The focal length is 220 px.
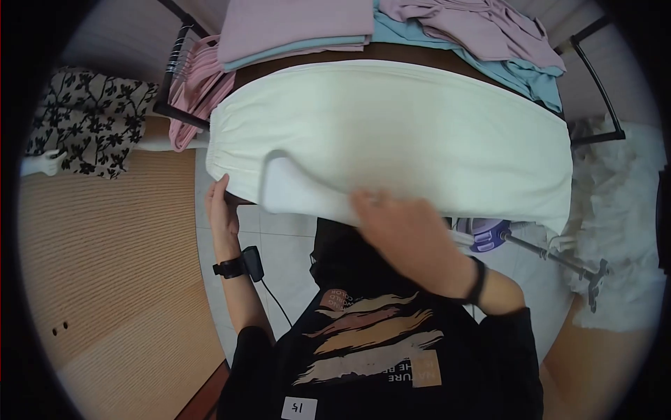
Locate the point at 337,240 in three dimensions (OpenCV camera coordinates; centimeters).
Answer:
(-2.3, 5.1, 52.6)

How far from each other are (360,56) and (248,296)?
508mm

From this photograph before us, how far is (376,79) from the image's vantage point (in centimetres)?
30.1

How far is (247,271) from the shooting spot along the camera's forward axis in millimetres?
391

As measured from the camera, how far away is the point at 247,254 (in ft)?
1.26

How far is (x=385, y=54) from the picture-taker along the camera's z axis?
12.03 inches

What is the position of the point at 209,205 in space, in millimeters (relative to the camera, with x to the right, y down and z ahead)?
(-269, -29, 357)

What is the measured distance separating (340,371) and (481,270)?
201 millimetres

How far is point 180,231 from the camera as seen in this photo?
1.12 metres

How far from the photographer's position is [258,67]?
33.2 centimetres

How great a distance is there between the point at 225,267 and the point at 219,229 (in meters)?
0.08

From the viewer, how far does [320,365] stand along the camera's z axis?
0.672ft

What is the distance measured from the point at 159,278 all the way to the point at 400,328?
4.712ft

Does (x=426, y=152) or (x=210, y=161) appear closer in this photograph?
(x=426, y=152)

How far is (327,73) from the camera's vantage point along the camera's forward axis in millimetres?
310

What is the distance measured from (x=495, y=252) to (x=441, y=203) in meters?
1.17

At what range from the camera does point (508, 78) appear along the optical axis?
0.893 feet

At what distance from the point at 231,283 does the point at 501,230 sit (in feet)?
3.41

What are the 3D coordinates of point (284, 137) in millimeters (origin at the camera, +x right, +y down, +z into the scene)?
(-105, -139, 334)

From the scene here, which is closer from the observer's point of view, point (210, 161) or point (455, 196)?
point (455, 196)
